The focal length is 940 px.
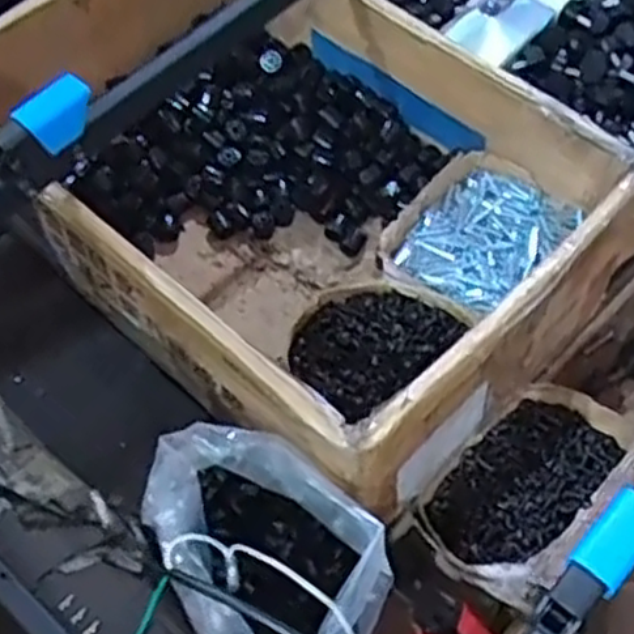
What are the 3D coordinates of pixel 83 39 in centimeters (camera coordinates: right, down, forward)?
(-22.8, -27.0, 92.5)

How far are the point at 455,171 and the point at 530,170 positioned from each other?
0.070 metres

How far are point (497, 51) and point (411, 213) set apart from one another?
0.976 feet

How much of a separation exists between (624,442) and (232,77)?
1.725 feet

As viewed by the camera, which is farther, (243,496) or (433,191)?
(433,191)

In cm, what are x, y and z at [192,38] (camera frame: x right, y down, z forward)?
(-12.4, -27.8, 94.4)

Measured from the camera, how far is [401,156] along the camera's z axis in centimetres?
91.8

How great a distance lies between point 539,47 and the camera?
94.5 centimetres

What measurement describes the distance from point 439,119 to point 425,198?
0.097m

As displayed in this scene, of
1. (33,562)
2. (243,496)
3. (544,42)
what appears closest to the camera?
(33,562)

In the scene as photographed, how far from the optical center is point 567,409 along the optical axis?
776 mm

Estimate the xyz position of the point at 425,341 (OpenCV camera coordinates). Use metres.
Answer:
(0.088, 0.020, 0.766)

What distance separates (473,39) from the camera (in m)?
1.021

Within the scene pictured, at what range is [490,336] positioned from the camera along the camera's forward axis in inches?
25.23

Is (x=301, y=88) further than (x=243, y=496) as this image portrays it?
Yes

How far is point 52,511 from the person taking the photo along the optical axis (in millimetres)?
594

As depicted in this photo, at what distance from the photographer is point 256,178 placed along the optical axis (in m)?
0.934

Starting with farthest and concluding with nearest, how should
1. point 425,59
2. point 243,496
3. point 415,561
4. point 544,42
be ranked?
1. point 544,42
2. point 425,59
3. point 415,561
4. point 243,496

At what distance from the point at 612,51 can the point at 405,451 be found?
0.519 metres

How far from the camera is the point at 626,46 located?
953 millimetres

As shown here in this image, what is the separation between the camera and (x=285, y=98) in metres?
0.962

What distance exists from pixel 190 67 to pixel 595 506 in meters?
0.576
